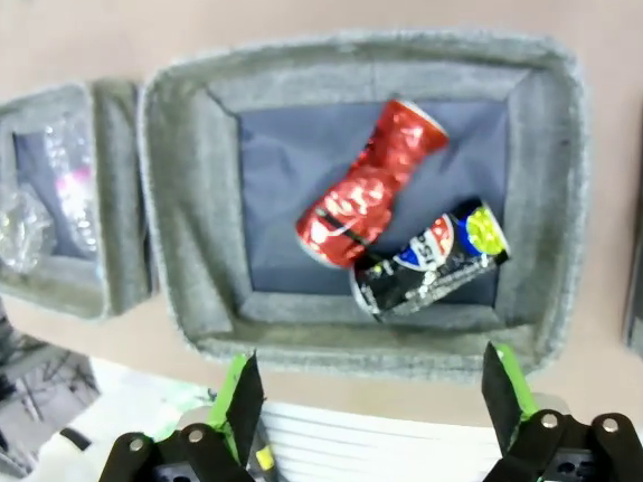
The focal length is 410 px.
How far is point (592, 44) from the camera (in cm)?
24.6
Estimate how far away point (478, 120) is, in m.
0.277
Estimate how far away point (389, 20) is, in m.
0.278
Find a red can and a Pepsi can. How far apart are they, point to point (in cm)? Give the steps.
Red can: at (368, 182), depth: about 26.7 cm
Pepsi can: at (435, 257), depth: about 27.0 cm
Gap across the image: about 6.7 cm
Depth gap = 27.0 - 26.7 = 0.3 cm
Straight-line distance = sqrt(gap across the image^2 + depth gap^2) = sqrt(6.7^2 + 0.3^2) = 6.7 cm
